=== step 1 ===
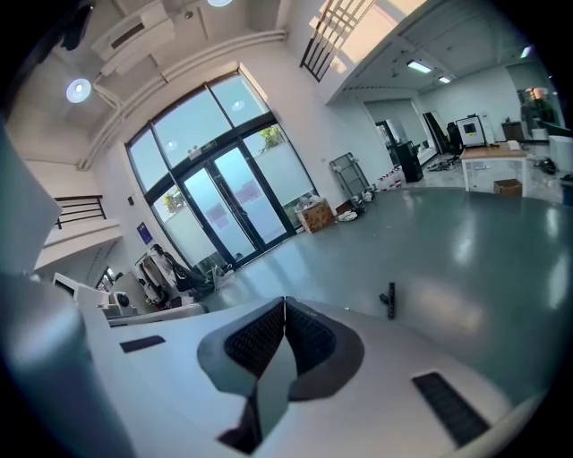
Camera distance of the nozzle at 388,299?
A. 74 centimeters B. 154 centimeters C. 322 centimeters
A
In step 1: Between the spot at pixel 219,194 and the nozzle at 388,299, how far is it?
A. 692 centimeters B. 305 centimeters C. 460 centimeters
B
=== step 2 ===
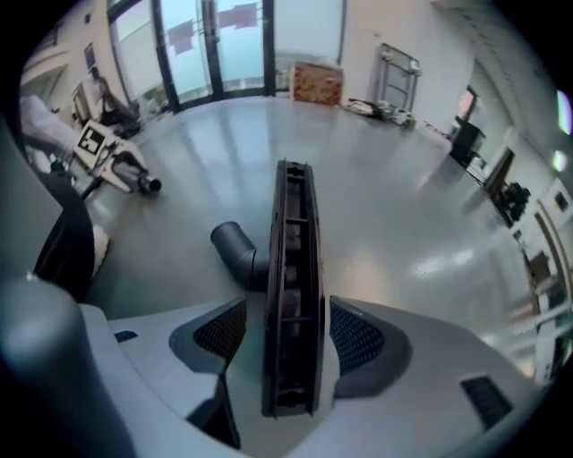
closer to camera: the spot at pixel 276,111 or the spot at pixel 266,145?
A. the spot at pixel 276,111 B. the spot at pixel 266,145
B
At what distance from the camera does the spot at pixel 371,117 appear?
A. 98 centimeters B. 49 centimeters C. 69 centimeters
A
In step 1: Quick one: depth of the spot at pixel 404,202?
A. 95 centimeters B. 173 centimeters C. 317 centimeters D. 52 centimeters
B
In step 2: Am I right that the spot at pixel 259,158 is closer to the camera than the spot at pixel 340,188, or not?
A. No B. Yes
A
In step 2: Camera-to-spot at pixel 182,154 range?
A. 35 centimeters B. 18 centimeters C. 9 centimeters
A
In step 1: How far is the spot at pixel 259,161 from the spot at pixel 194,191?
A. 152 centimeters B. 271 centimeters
A
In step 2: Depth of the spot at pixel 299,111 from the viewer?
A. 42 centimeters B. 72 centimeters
B
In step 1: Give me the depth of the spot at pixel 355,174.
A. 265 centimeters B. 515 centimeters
A
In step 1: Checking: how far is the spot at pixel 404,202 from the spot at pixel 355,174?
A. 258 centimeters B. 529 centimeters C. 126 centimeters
C
